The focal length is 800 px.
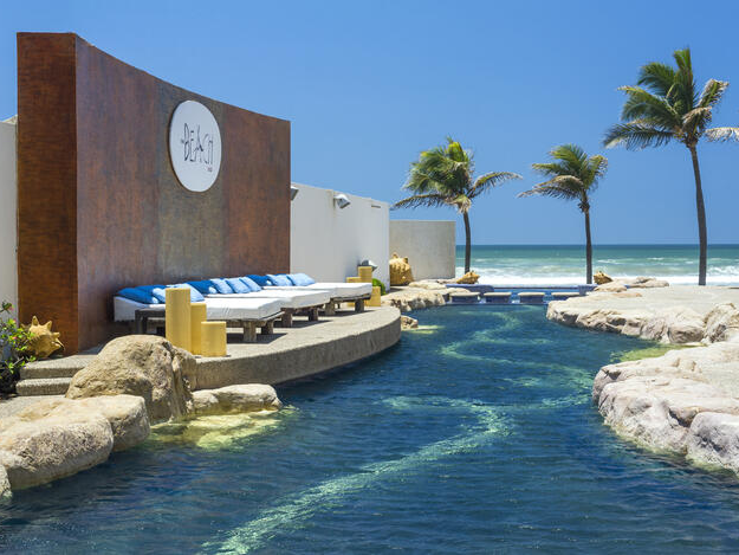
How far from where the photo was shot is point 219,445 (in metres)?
7.10

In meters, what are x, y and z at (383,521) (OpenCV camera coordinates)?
(0.09, 1.61, 5.26)

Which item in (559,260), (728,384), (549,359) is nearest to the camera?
(728,384)

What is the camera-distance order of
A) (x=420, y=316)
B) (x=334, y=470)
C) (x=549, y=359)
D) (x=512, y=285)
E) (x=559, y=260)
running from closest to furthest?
(x=334, y=470), (x=549, y=359), (x=420, y=316), (x=512, y=285), (x=559, y=260)

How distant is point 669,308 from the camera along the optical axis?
50.8 feet

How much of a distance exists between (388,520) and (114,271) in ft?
20.9

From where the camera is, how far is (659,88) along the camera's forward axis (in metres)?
25.7

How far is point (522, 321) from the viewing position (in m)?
18.6

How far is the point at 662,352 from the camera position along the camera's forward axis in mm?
13005

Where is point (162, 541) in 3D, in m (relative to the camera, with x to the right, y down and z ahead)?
(-1.28, 1.63, 4.91)

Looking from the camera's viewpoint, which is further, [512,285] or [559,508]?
[512,285]

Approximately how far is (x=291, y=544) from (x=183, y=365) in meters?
3.94

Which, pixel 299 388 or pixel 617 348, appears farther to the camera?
pixel 617 348

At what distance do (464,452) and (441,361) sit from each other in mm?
5134

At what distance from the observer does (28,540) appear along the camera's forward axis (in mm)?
4884

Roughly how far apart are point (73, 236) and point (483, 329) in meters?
9.60

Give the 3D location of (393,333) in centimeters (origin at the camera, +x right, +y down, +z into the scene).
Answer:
(40, 95, 1357)

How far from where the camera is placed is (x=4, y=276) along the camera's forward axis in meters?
8.74

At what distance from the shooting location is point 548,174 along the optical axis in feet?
98.7

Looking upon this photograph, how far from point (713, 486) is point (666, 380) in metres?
2.49

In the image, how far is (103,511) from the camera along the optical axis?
17.8 feet

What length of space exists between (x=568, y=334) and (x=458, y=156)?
1606 cm

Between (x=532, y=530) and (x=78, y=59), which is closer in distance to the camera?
(x=532, y=530)
